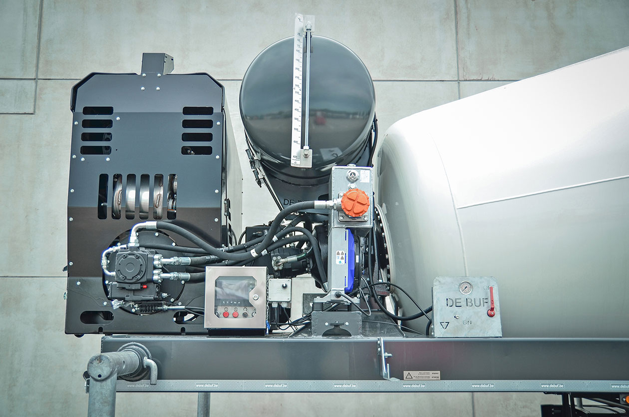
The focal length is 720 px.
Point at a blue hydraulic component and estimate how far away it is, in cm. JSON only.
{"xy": [350, 261], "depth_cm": 324.0}
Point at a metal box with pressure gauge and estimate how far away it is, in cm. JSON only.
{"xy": [466, 307], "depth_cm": 298.9}
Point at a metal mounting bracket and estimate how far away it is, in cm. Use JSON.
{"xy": [384, 360], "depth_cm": 290.0}
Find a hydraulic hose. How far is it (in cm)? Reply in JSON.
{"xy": [201, 241], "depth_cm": 332.4}
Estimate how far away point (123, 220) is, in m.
3.514
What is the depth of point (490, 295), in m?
3.000
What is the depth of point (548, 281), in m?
3.181
